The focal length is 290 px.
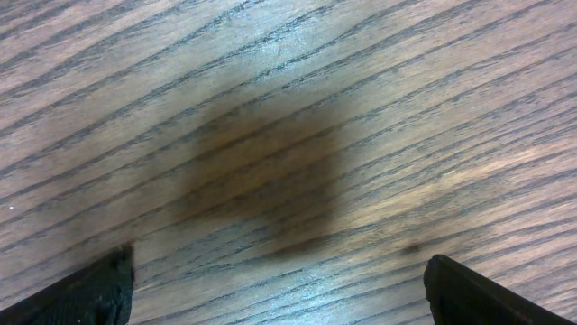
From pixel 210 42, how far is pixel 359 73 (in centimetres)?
4.8

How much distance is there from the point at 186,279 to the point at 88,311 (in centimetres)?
3.4

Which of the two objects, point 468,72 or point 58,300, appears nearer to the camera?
point 58,300

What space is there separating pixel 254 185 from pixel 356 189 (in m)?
0.035

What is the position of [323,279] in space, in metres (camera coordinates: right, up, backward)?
(0.014, -0.043, -0.106)

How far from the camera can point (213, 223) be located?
100 millimetres

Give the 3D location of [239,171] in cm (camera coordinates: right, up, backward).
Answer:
(-1.6, -0.4, -9.8)

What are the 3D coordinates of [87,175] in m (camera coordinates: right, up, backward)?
(-0.065, -0.005, -0.094)

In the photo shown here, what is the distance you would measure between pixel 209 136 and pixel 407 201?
0.072 metres

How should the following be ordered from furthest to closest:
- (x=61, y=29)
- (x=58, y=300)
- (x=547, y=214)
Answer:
(x=547, y=214) → (x=61, y=29) → (x=58, y=300)

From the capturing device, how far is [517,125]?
0.335 feet

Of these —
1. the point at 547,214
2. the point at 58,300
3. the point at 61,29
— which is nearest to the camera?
the point at 58,300

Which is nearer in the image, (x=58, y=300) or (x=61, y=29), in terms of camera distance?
(x=58, y=300)

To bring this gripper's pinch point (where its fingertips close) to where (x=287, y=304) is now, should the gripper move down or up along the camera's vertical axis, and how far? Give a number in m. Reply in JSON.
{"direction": "down", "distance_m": 0.018}

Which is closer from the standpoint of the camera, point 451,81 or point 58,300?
point 58,300

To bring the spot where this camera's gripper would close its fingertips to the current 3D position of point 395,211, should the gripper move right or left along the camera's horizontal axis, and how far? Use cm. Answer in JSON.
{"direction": "right", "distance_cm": 3.9}

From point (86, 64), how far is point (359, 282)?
117mm

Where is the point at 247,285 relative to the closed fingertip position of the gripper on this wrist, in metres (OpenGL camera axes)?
(-0.014, -0.010, -0.010)

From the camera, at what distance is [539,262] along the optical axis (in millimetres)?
112

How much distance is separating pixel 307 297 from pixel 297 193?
4.0cm

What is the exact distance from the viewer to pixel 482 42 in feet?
0.318

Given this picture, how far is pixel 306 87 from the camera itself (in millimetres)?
95

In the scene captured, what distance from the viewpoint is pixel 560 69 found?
10.0cm

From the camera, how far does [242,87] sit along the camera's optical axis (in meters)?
0.094

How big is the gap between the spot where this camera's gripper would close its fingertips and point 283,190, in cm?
2.5

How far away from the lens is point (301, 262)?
10.5cm

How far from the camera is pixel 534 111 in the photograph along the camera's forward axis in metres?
0.102
